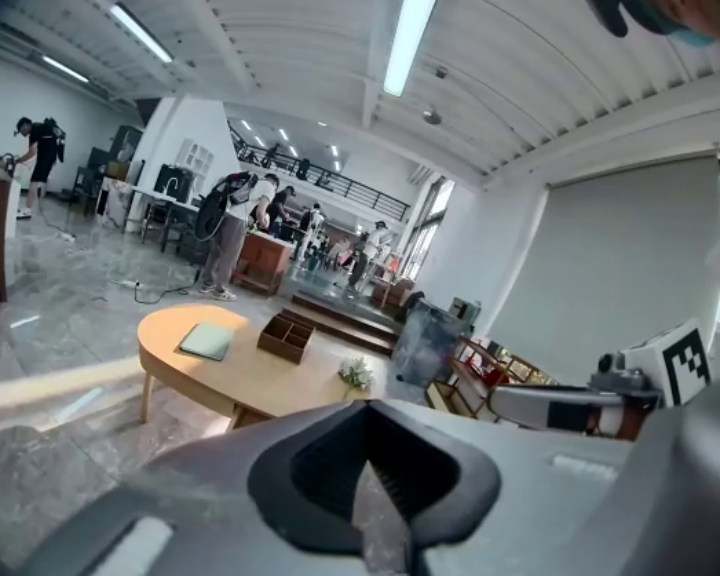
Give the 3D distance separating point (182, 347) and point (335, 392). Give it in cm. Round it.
56 cm
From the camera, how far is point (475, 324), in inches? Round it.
73 in
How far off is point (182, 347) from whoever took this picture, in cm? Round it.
55 cm
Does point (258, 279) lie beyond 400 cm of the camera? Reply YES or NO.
NO
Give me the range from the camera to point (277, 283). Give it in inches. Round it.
107 in
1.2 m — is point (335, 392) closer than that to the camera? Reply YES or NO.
YES
